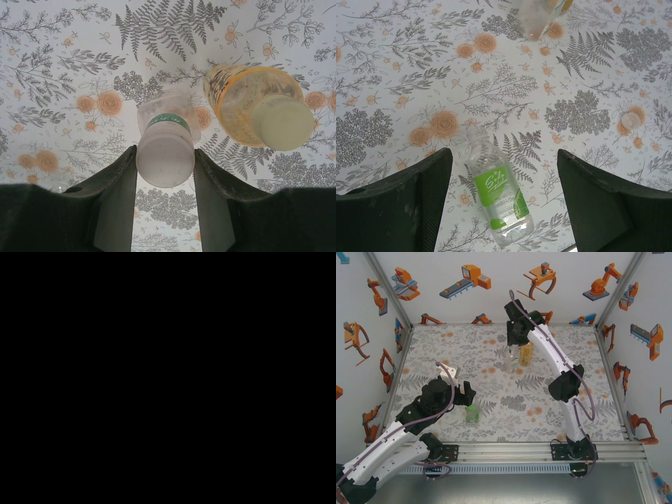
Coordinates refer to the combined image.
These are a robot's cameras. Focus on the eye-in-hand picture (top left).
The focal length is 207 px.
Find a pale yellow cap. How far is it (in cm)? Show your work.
Position in the image: (282, 122)
Opposite edges: (262, 102), (303, 143)
Apparent size = sqrt((303 - 262)^2 + (143 - 102)^2) = 58 px
Physical size ≈ 3.2 cm
Distance = focal length * physical size / apparent size = 207 * 3.2 / 58 = 11.4 cm
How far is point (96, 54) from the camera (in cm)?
31.8
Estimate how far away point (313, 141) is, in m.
0.33
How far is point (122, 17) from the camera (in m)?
0.30
